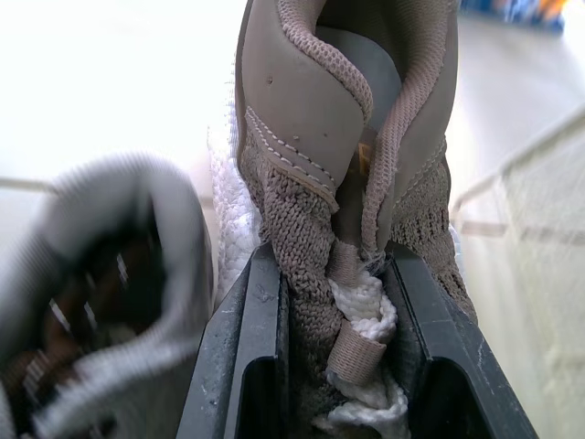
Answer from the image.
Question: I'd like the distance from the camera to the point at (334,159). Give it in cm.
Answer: 7.0 centimetres

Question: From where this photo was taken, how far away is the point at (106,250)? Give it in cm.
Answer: 13.4 centimetres

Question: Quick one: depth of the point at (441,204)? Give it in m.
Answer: 0.095 metres

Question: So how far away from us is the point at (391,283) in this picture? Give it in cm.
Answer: 7.1 centimetres

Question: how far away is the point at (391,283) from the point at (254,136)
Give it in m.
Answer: 0.042 metres

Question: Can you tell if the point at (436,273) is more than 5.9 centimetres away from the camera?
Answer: yep

